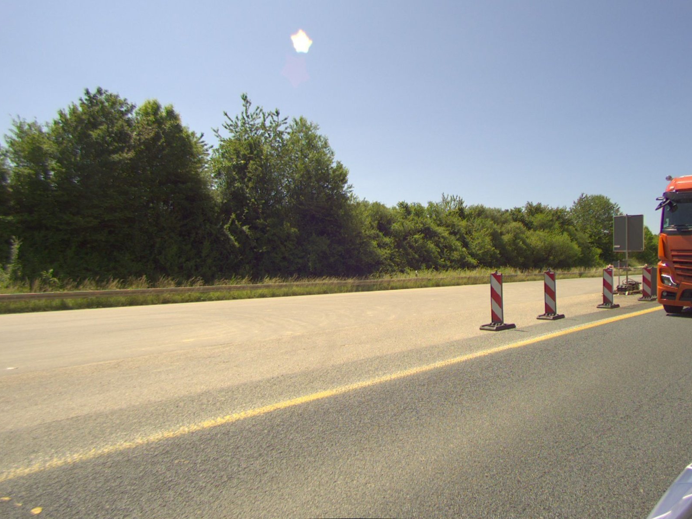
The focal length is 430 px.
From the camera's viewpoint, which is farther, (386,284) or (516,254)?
(516,254)

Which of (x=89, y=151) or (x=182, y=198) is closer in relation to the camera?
(x=89, y=151)

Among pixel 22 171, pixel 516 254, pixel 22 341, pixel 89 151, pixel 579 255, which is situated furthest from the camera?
pixel 579 255

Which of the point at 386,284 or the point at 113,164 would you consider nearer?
the point at 113,164

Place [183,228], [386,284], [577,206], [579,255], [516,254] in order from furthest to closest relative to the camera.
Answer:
1. [577,206]
2. [579,255]
3. [516,254]
4. [386,284]
5. [183,228]

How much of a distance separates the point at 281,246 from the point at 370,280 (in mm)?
7128

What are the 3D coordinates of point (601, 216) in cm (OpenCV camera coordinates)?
(4682, -757, 7745)

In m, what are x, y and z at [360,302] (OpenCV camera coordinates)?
(0.65, 1.79, 18.73)

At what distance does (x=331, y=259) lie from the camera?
32.6 metres

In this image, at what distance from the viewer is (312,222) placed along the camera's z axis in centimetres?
3716

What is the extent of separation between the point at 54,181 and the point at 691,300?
29.0 metres

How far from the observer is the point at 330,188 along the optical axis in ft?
122

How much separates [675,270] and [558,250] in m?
50.7

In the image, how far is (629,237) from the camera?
63.8 feet

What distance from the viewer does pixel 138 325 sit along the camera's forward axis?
12423 millimetres

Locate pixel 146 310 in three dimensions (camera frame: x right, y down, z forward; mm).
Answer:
(-8080, 1996, 17635)

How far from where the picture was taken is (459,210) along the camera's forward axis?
174ft

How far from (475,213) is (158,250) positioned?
3872 centimetres

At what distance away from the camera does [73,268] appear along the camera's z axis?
81.9ft

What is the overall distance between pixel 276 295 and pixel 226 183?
465 inches

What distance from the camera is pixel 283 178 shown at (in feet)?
118

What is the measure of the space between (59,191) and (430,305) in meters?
21.8

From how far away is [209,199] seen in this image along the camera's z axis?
3128 centimetres
